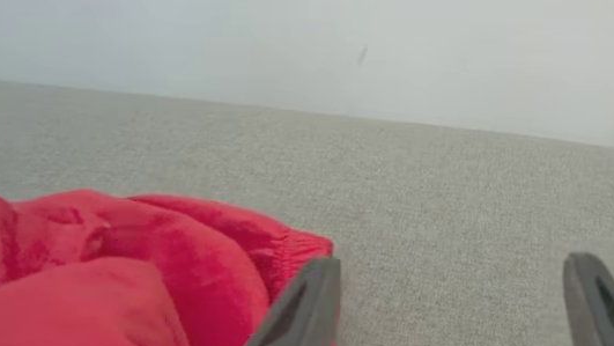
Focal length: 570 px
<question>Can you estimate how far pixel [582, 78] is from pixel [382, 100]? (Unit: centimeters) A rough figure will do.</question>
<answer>approx. 20 centimeters</answer>
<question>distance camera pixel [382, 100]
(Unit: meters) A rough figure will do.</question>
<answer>approx. 0.60 meters</answer>
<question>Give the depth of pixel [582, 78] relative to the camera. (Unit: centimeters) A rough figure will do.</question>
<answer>approx. 51 centimeters</answer>
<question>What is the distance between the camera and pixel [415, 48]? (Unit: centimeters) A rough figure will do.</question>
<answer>approx. 57 centimeters</answer>
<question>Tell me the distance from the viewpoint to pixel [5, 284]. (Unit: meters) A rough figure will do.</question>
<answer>approx. 0.19 meters</answer>
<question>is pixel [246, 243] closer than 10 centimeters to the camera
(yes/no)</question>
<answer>no</answer>
